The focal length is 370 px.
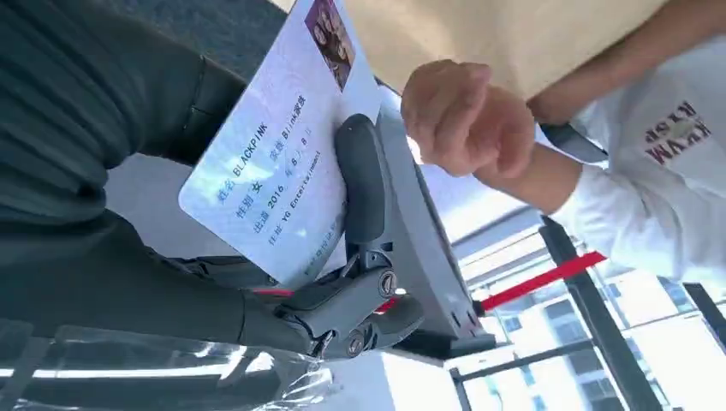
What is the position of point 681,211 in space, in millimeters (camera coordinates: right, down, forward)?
(468, 6, 540)

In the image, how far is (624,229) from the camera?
544mm

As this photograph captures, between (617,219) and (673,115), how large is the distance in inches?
7.88

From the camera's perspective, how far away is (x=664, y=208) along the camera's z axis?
545 mm

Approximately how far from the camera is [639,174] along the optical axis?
60.0cm

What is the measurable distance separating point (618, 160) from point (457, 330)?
1.771ft

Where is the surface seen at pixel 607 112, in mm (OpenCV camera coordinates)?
(443, -174, 666)

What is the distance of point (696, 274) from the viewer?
1.726 feet

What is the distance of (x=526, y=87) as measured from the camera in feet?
1.673

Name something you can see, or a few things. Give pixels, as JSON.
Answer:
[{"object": "white printed card", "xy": [273, 146]}]

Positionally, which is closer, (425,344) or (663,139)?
(663,139)

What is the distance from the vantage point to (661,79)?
1.932ft

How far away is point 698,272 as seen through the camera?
524 millimetres

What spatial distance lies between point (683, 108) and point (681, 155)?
0.074 metres

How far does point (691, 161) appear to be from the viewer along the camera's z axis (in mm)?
551

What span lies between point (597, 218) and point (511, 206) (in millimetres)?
2355
